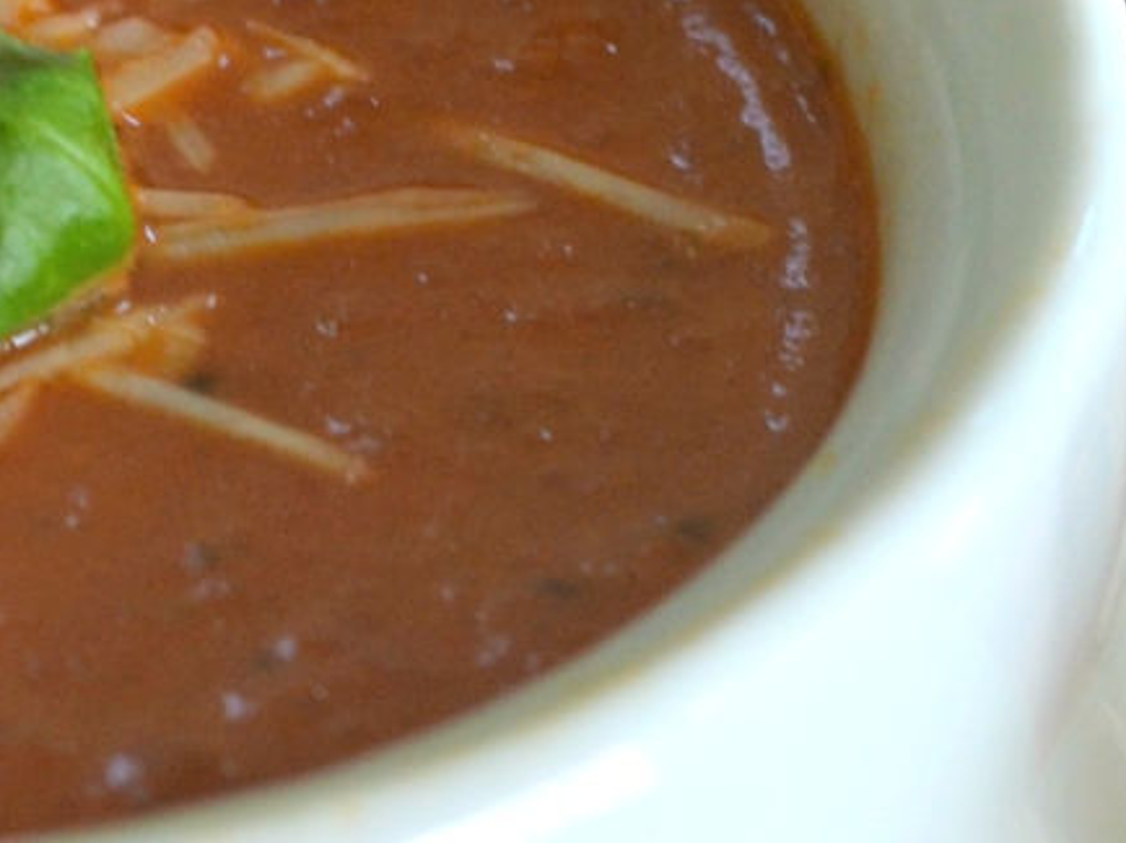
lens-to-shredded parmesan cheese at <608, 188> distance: 19.7 cm
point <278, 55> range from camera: 20.2 cm
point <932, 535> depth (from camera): 16.9 cm
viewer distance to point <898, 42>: 19.8 cm
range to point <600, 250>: 19.3 cm
